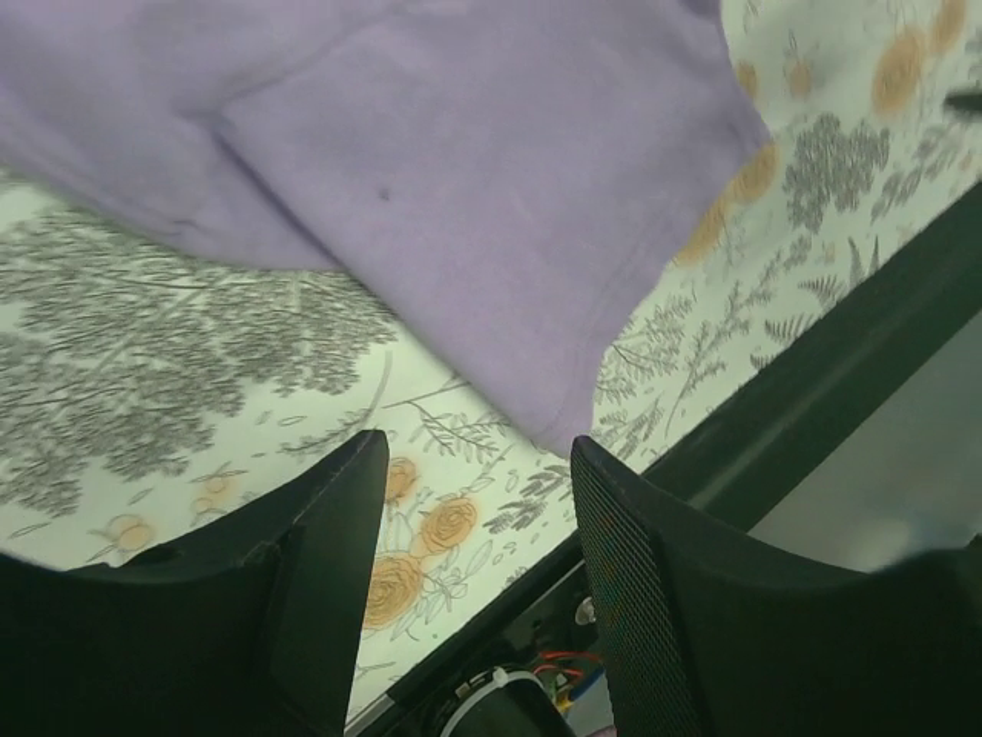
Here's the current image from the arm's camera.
Operator: From which side should air be blown at the floral cloth located at (172, 384) to move it toward the photo's middle, left or right?
Robot: left
Operator: If the floral cloth located at (172, 384) were pushed a little toward the right edge of the frame, would it get farther from the centre?
Robot: no
